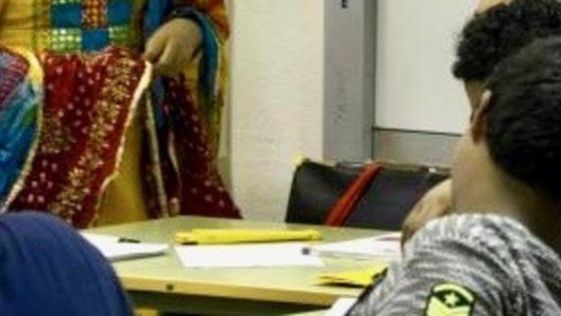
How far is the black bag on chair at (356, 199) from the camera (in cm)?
733.9
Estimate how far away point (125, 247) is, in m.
6.453
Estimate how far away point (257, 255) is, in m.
6.395
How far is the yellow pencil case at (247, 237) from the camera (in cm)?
667.8
